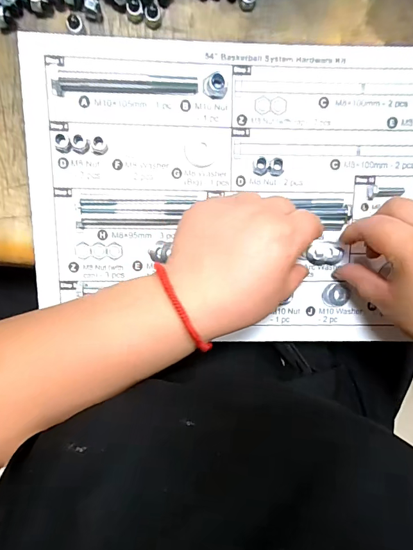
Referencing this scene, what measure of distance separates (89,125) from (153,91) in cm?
5.8

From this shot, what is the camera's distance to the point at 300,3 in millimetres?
334

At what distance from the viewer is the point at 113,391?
224 mm

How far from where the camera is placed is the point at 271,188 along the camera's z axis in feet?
1.085

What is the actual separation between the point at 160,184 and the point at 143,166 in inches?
0.77

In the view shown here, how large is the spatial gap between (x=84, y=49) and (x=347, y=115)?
0.217 meters

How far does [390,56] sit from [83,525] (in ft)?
1.296

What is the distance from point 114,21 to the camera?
321 millimetres

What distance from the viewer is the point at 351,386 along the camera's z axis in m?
0.375

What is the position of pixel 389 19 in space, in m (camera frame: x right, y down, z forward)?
(0.150, -0.204, 0.340)

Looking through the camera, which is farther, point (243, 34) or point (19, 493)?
point (243, 34)

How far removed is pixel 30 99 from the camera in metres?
0.311

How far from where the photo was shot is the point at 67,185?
31.4 cm

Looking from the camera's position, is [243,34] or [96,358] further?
[243,34]

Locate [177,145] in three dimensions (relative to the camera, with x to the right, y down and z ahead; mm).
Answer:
(-24, -102, 324)

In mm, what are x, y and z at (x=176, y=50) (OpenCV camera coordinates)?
(-24, -173, 324)

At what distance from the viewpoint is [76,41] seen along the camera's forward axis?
31.8 centimetres

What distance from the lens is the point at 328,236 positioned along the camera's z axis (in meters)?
0.334

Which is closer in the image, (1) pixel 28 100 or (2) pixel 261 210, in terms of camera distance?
(2) pixel 261 210

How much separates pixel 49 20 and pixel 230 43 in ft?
0.463

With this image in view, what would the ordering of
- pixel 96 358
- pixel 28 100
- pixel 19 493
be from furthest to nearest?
pixel 28 100, pixel 96 358, pixel 19 493

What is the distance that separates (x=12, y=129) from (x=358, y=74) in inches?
11.19

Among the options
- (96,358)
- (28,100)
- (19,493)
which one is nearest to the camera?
(19,493)
